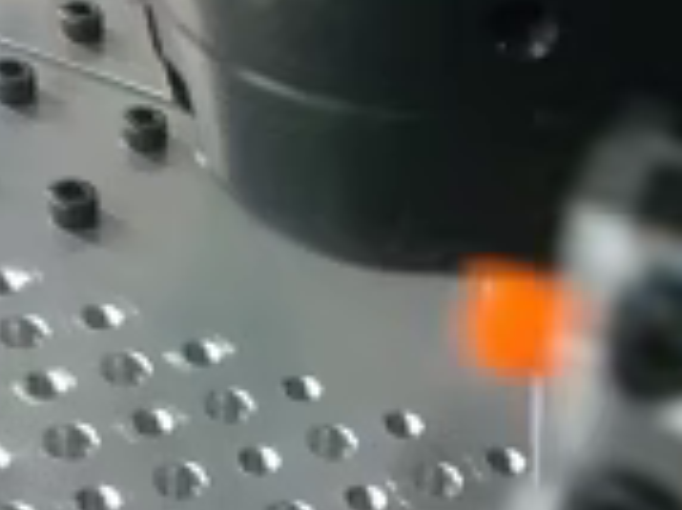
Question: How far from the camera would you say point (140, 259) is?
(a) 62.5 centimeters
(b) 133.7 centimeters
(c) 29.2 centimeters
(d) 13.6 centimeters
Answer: (c)

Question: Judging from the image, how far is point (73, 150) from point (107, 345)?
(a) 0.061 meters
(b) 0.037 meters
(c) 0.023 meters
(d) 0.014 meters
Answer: (a)

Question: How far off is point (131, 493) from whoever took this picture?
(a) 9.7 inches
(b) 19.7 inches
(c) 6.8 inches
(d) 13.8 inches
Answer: (a)

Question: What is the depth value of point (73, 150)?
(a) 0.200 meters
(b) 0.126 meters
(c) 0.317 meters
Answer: (c)

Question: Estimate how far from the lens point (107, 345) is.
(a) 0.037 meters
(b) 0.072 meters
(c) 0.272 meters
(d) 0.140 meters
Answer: (c)

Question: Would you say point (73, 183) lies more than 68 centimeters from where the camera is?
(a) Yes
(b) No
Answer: (b)

